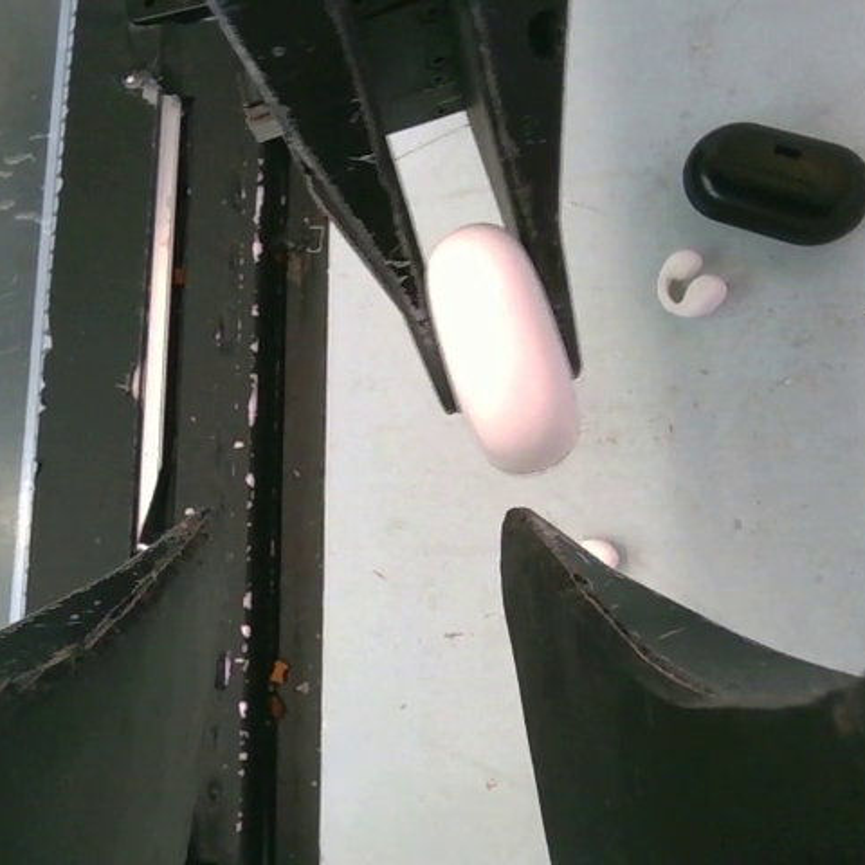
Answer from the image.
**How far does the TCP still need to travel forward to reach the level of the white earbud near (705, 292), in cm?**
Roughly 15.1 cm.

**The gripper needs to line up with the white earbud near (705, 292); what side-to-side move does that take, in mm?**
132 mm right, approximately.

